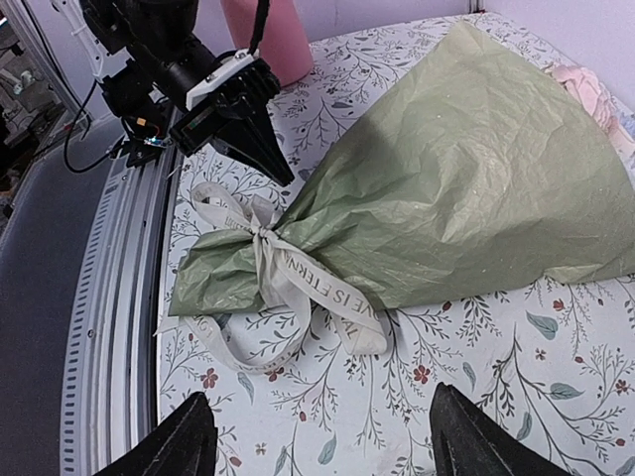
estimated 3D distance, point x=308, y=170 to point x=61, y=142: 80.2 cm.
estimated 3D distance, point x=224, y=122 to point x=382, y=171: 13.4 cm.
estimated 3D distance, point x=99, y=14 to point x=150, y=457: 33.3 cm.
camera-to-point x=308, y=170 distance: 40.2 cm.
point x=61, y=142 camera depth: 73.0 cm.
